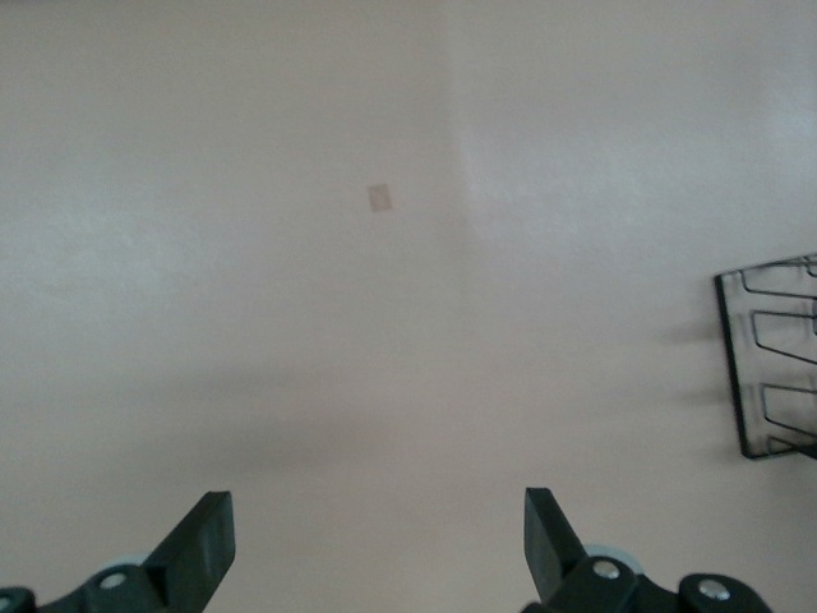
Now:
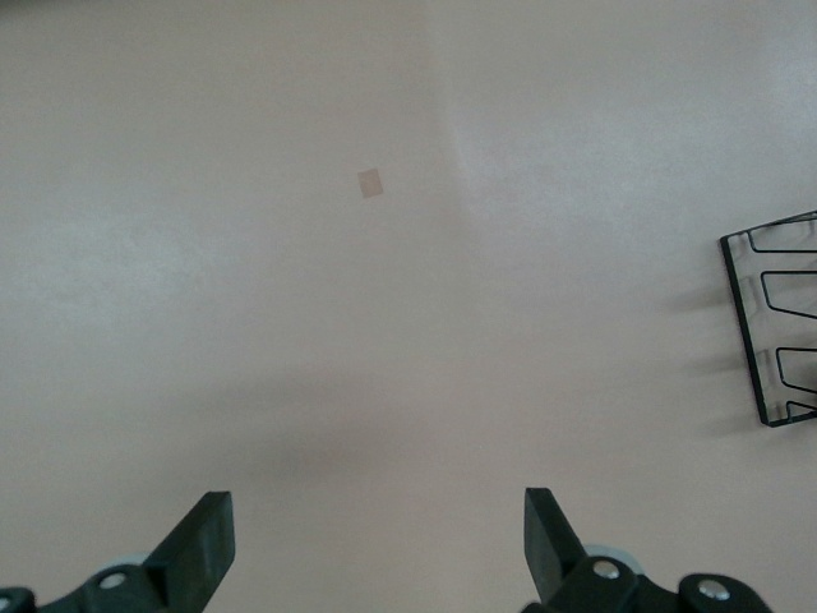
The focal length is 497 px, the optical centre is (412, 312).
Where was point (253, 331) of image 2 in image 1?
[250, 338]
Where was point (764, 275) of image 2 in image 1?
[753, 314]
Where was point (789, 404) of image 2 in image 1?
[770, 439]
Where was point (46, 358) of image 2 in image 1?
[31, 352]
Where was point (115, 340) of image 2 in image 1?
[106, 338]
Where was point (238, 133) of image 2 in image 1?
[248, 137]
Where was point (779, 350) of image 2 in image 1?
[763, 387]
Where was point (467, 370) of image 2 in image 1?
[464, 390]
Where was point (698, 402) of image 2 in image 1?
[684, 433]
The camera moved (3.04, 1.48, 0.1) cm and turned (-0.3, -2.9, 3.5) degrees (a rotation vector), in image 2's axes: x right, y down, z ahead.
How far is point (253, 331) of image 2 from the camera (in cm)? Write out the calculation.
Match in image 1: (250, 338)
Lens distortion: small
Corrected for the turn = (250, 338) rotated by (0.3, 2.9, -3.5) degrees = (279, 344)
Parallax in x = 279 - 253 = 26 px
Pixels from centre = 279 - 412 = -133 px
Depth = (focal length · move right - pixels from centre · move ahead) / parallax = (497 · 3.04 - (-133) · 0.1) / 26 = (1510.88 - (-13.3)) / 26 = 1524.18 / 26 = 58.6 cm
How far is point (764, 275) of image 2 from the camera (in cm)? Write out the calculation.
Match in image 1: (753, 314)
Lens distortion: small
Corrected for the turn = (753, 314) rotated by (0.3, 2.9, -3.5) degrees = (791, 289)
Parallax in x = 791 - 764 = 27 px
Pixels from centre = 791 - 412 = 379 px
Depth = (focal length · move right - pixels from centre · move ahead) / parallax = (497 · 3.04 - 379 · 0.1) / 27 = (1510.88 - 37.9) / 27 = 1472.98 / 27 = 54.6 cm
